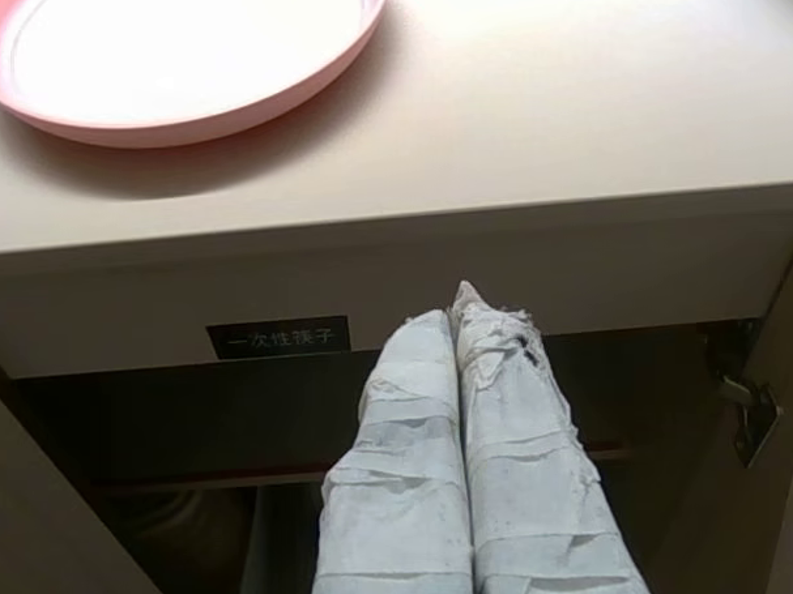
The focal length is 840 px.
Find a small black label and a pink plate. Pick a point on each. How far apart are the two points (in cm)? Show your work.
Small black label: pixel (281, 337), depth ≈ 39.8 cm
Pink plate: pixel (177, 17), depth ≈ 40.4 cm
Difference in the image plane ≈ 16.4 cm
Depth difference = 40.4 - 39.8 = 0.6 cm
Distance = √(difference in the image plane² + depth difference²) = √(16.4² + 0.6²) = 16.4 cm
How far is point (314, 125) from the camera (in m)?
0.360
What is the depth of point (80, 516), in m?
0.532
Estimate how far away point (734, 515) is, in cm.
50.2
